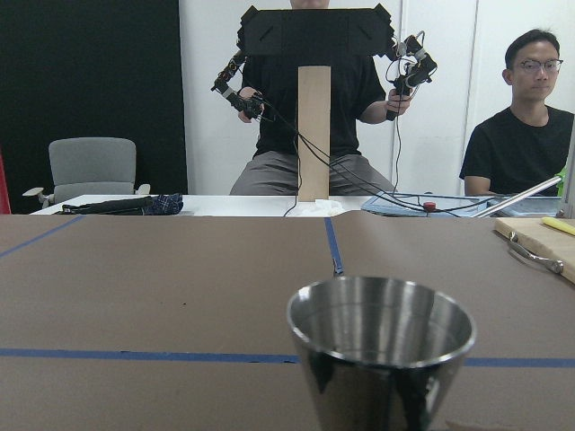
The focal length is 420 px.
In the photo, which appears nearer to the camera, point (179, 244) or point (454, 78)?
point (179, 244)

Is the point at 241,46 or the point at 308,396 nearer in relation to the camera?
the point at 308,396

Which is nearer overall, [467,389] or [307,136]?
[467,389]

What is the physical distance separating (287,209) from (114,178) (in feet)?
4.873

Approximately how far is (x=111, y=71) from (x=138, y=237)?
2023 mm

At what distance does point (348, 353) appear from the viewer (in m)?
0.131

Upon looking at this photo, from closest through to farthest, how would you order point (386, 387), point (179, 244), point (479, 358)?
point (386, 387) → point (479, 358) → point (179, 244)

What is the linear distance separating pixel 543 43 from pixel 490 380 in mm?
1689

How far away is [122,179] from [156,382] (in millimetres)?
2229

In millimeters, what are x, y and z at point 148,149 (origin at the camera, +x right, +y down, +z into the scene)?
(-789, -388, 2367)

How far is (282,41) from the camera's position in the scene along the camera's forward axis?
1178mm

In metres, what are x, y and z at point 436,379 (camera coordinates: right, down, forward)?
(0.034, 0.037, 0.095)

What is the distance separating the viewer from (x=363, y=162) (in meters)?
1.590

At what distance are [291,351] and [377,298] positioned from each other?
18.7 centimetres

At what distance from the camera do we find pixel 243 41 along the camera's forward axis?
119.3 cm

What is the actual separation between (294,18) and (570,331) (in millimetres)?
1072

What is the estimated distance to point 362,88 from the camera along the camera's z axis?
5.235 feet

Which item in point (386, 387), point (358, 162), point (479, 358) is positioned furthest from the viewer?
point (358, 162)

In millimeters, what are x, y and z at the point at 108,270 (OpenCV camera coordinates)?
(-196, 58, 455)

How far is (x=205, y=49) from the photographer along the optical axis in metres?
2.371

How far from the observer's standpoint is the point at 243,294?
0.398 meters

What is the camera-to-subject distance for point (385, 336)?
0.431 feet

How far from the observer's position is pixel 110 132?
2332mm
